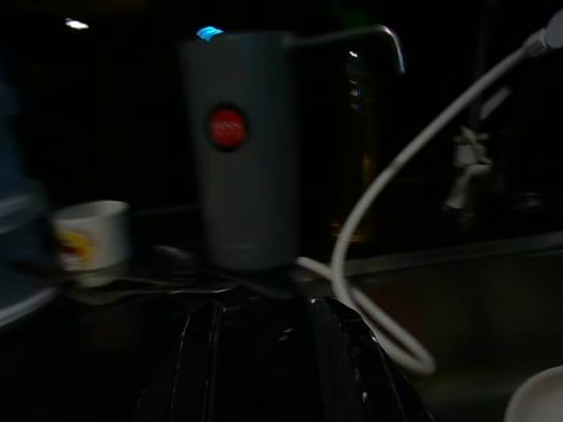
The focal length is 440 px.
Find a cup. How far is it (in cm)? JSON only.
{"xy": [91, 230], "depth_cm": 45.1}
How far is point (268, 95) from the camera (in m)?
0.410
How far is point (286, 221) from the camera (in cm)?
46.8
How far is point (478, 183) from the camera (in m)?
0.528
